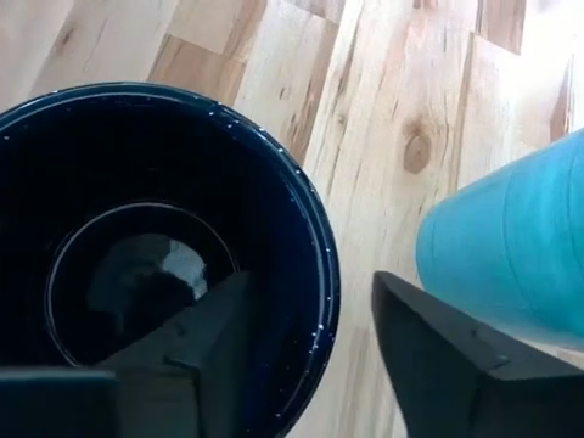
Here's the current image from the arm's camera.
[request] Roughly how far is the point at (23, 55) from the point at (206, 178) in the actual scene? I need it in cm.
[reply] Around 12.0 cm.
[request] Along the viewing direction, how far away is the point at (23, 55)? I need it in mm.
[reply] Around 175 mm.
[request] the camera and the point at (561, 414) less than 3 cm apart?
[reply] Nope.
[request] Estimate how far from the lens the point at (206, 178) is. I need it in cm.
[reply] Around 13.1 cm.
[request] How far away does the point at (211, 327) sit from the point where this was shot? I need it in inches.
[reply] Around 2.8 in.
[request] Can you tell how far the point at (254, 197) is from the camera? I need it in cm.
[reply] Around 12.2 cm.
